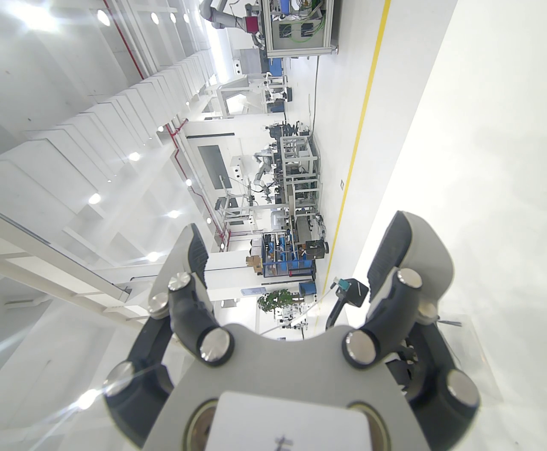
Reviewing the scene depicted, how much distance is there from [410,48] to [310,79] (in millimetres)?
3583

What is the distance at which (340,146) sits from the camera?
9.030 ft

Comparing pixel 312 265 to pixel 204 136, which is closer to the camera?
pixel 312 265

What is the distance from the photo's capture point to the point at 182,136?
8.67 meters

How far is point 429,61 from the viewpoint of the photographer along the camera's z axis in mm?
1108

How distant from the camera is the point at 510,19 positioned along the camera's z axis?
6.78 inches

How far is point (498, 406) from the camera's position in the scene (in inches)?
8.37

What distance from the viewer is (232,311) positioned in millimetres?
8522

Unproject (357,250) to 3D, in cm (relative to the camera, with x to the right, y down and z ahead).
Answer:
(87.3, 51.4, 247.9)

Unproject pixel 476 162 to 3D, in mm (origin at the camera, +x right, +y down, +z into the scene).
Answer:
(216, -56, 221)

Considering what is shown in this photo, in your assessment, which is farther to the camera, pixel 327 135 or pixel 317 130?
pixel 317 130

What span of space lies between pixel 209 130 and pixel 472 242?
10.01 m

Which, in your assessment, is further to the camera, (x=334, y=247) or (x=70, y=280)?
(x=70, y=280)

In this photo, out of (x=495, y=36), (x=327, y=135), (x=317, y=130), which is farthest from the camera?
(x=317, y=130)

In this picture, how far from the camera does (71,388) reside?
4868 mm

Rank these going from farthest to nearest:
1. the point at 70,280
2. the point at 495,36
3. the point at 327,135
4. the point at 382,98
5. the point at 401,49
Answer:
the point at 70,280, the point at 327,135, the point at 382,98, the point at 401,49, the point at 495,36

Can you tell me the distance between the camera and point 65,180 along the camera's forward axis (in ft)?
16.33

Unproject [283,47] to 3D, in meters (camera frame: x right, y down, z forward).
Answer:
(-0.078, -2.074, 2.405)

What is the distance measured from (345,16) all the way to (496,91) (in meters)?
2.98

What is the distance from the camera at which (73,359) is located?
196.49 inches

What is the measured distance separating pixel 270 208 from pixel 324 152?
78.52 inches

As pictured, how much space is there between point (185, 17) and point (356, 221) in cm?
1041.6

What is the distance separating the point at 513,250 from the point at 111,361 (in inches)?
365.12
